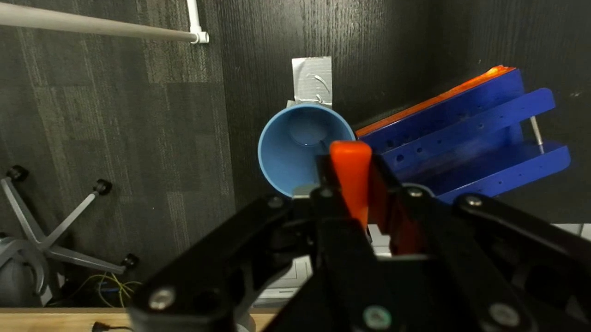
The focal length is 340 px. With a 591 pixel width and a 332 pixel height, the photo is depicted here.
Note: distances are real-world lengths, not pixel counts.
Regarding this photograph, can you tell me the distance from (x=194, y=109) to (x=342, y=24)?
957 millimetres

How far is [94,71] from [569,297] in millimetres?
1468

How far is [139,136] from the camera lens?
51.11 inches

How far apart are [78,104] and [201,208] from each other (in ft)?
1.993

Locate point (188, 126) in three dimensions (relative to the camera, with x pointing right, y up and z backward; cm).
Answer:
(-40.3, 15.3, -126.8)

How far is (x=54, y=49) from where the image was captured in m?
1.243

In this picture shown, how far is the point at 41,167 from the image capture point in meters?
1.377

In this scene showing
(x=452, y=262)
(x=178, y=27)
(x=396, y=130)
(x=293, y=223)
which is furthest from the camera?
(x=178, y=27)

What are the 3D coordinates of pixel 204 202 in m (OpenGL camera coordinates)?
(-0.361, -0.142, -1.339)

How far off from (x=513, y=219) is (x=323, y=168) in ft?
0.242

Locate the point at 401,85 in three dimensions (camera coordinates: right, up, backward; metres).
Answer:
(0.128, 0.099, -0.409)

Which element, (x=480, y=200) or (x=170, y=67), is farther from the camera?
(x=170, y=67)

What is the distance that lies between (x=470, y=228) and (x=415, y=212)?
21 mm

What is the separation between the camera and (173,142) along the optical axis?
4.233ft

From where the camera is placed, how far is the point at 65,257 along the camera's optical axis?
1369 mm

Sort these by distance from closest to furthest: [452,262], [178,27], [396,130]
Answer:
[452,262] < [396,130] < [178,27]

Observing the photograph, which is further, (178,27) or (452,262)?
(178,27)

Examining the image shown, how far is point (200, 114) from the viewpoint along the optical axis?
1.253 metres

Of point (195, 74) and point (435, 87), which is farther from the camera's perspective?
point (195, 74)

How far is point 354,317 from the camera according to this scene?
0.068 metres

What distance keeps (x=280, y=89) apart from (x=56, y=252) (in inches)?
55.13

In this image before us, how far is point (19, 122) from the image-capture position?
133.6cm

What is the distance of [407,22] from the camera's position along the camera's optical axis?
0.397 meters
